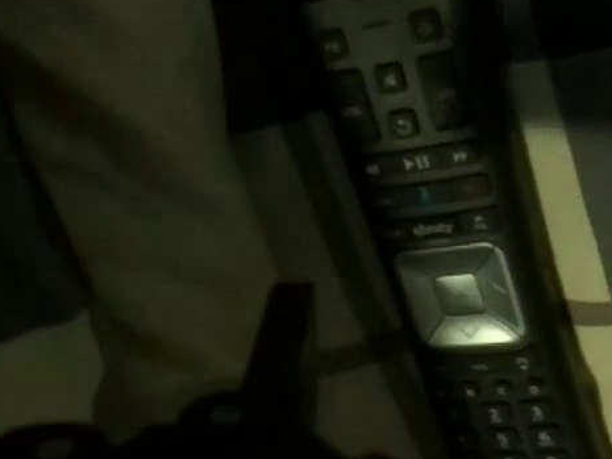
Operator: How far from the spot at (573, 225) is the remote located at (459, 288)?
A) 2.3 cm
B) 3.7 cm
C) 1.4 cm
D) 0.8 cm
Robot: B) 3.7 cm
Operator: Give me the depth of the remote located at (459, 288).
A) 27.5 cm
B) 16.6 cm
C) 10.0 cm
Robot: A) 27.5 cm
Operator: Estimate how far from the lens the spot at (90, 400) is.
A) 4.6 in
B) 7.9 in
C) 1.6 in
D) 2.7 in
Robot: B) 7.9 in
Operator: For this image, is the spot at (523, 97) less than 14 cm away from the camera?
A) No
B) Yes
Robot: A) No
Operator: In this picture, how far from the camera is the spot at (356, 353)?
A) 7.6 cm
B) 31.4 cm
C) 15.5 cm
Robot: B) 31.4 cm
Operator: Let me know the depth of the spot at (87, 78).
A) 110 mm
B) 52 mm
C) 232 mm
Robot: C) 232 mm
